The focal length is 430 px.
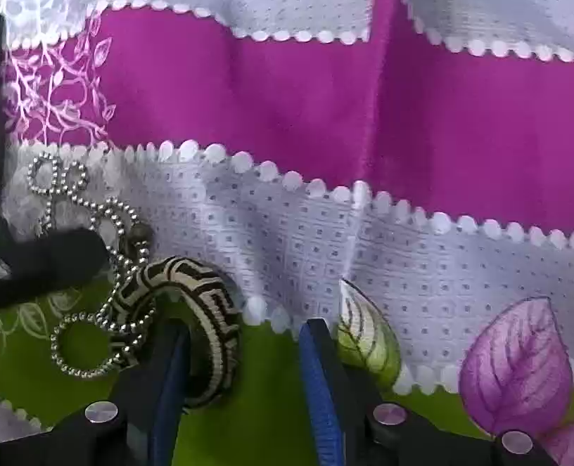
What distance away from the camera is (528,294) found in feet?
0.363

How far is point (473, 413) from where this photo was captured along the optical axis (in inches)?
4.13

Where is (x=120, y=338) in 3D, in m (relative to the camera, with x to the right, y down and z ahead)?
(-0.054, 0.035, 0.131)

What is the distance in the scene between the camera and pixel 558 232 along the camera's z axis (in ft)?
0.375

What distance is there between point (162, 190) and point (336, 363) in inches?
3.16

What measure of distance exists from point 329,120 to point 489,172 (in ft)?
0.180

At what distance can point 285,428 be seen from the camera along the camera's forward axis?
113 mm

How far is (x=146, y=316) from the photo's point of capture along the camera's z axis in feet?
0.426

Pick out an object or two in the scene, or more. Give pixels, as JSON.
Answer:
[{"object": "black-and-cream woven bangle", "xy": [205, 296]}]

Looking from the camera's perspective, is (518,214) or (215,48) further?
(215,48)

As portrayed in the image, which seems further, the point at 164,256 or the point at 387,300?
the point at 164,256

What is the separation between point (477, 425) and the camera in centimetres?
10.4

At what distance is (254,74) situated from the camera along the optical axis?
0.146 metres

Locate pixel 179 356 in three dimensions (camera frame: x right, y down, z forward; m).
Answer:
(-0.026, 0.031, 0.104)

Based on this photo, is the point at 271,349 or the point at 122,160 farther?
the point at 122,160

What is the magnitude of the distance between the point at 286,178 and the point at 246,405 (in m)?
0.069

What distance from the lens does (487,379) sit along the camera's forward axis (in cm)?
10.6
